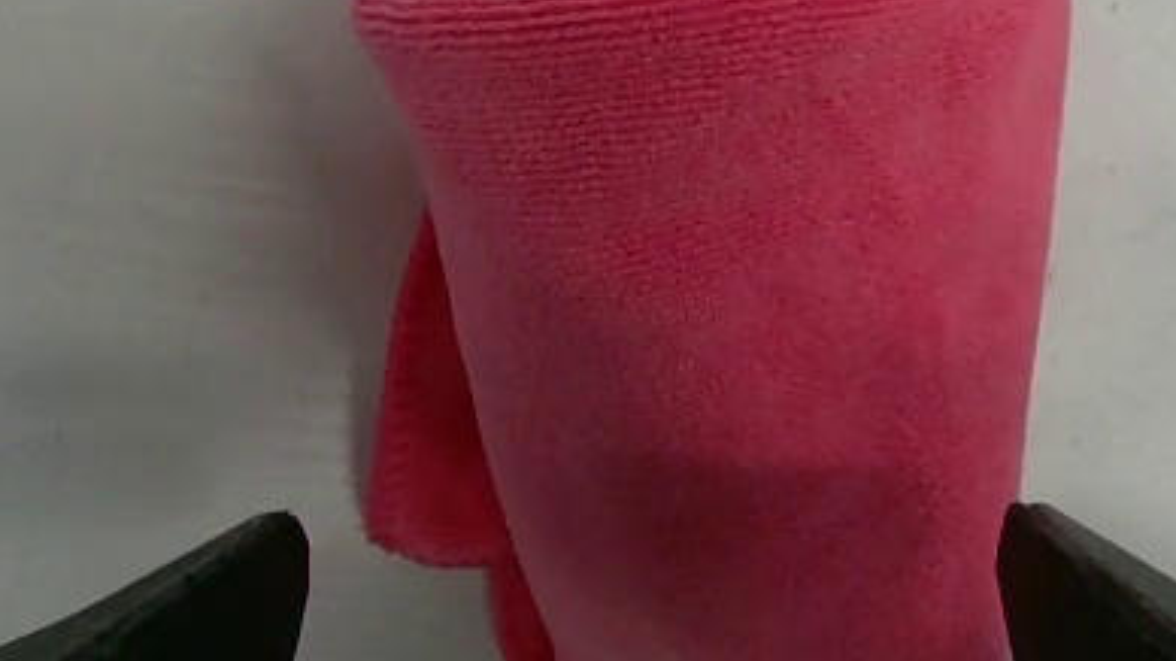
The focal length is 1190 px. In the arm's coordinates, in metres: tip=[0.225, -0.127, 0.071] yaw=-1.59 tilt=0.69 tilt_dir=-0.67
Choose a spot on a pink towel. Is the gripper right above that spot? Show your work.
Pink towel: at (722, 77)
Where the gripper would land: (628, 499)
Offset right in the picture ~ 0.007 m
Offset up in the picture ~ 0.056 m
Picture right, in the arm's axes = (cos(yaw), sin(yaw)) = (cos(-1.59), sin(-1.59)) = (-0.019, -1.000)
Picture up, in the arm's axes = (-sin(yaw), cos(yaw)) = (1.000, -0.019)
Move = offset right * picture right + offset up * picture up = 0.007 * (-0.019, -1.000) + 0.056 * (1.000, -0.019) = (0.056, -0.008) m
Goal = tip + move = (0.225, -0.127) + (0.056, -0.008) = (0.281, -0.135) m
Length of the move = sqrt(0.056**2 + (-0.008)**2) = 0.057 m
Lined up (within 0.02 m)? 0.057 >= 0.02, so no
